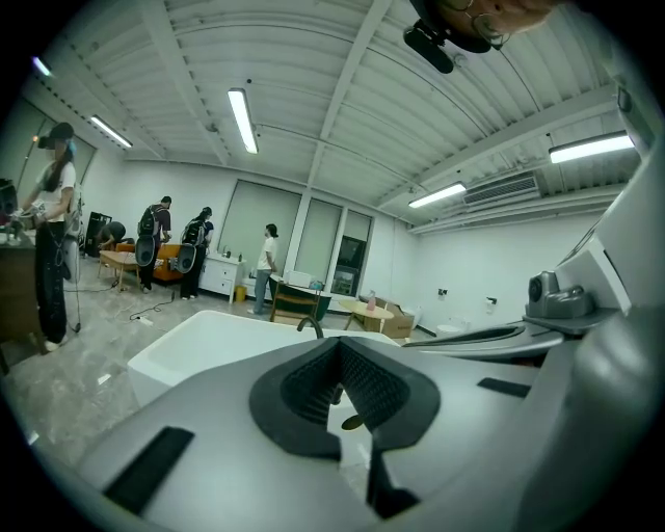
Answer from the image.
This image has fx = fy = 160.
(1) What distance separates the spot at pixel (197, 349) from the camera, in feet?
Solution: 2.2
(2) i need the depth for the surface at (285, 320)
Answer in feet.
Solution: 7.1
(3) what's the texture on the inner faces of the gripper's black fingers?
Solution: a grid of small raised bumps
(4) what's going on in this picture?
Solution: a fisheye view from a gripper over a white basin, with several people standing around a bright room with tables, chairs and big windows.
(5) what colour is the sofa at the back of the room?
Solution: the sofa is orange.
